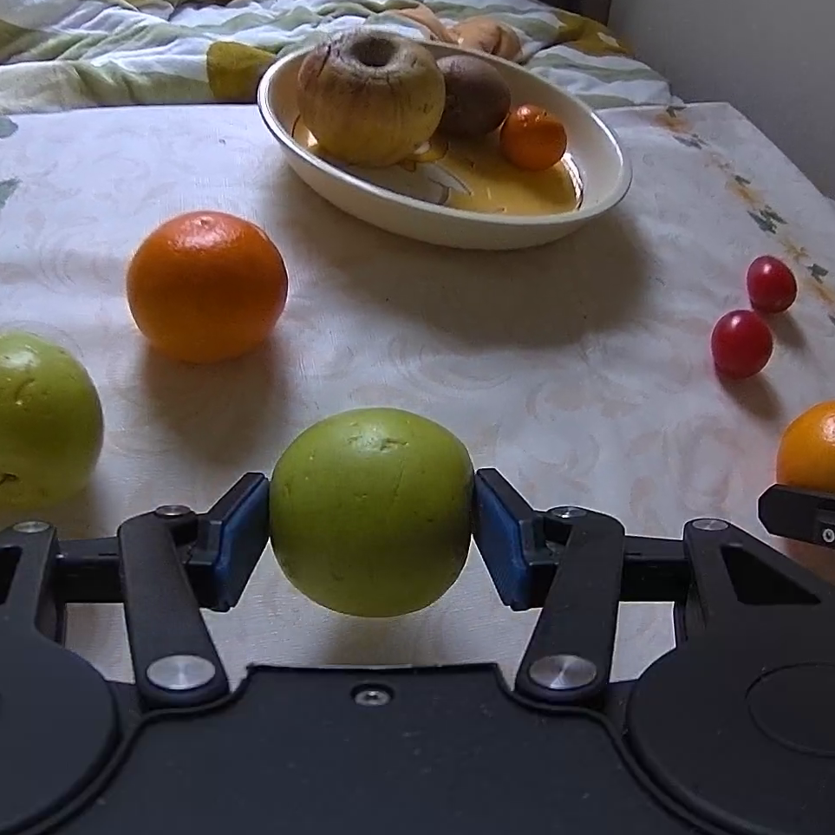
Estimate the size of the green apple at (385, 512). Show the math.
Physical span ≈ 4.0 cm
Edges: (270, 507), (469, 517)
Apparent span = sqrt((469 - 270)^2 + (517 - 507)^2) = 199 px
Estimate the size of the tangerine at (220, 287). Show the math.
Physical span ≈ 5.4 cm
Edges: (127, 287), (287, 287)
Apparent span = 287 - 127 = 160 px
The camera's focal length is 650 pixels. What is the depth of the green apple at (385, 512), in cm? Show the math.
Depth = focal length * physical span / apparent span = 650 * 4.0 / 199 = 13.1 cm
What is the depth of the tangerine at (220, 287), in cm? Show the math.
Depth = focal length * physical span / apparent span = 650 * 5.4 / 160 = 21.9 cm
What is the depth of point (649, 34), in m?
1.182
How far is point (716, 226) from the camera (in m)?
0.352
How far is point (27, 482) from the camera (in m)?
0.155
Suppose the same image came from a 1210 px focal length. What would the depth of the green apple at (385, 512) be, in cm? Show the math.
Depth = focal length * physical span / apparent span = 1210 * 4.0 / 199 = 24.3 cm
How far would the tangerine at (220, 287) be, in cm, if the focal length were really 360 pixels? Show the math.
Depth = focal length * physical span / apparent span = 360 * 5.4 / 160 = 12.2 cm
